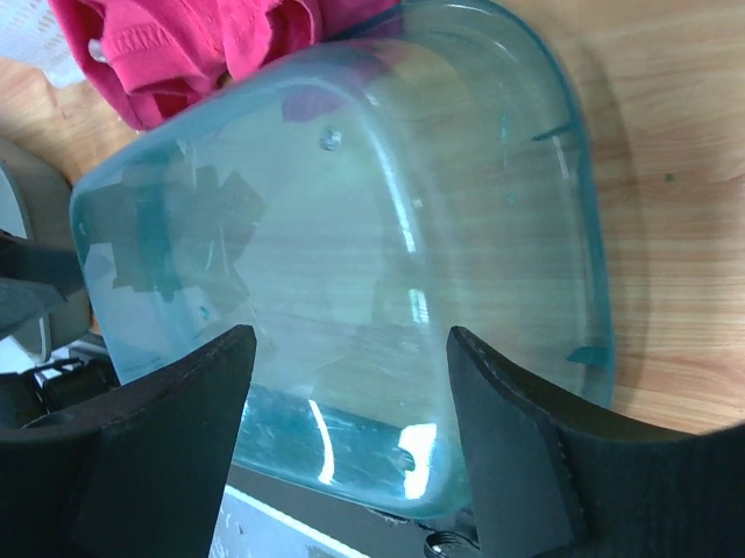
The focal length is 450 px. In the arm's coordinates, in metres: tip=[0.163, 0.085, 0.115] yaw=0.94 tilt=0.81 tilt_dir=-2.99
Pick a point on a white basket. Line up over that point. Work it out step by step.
White basket: at (32, 40)
Where the gripper would land: (482, 260)
Offset right in the image ≈ -0.390 m
Offset up in the image ≈ 0.132 m
Image right, in the arm's axes = (cos(yaw), sin(yaw)) = (cos(0.94), sin(0.94)) = (0.590, 0.808)
Image up, in the arm's axes = (-sin(yaw), cos(yaw)) = (-0.808, 0.590)
Move = offset right · image right + offset up · image up = -0.390 · (0.590, 0.808) + 0.132 · (-0.808, 0.590) = (-0.337, -0.237) m
New position = tip + move = (0.163, 0.085) + (-0.337, -0.237) = (-0.174, -0.152) m
Distance to move = √((-0.337)² + (-0.237)²) = 0.412 m
Already lined up (within 0.02 m)? 0.412 ≥ 0.02, so no
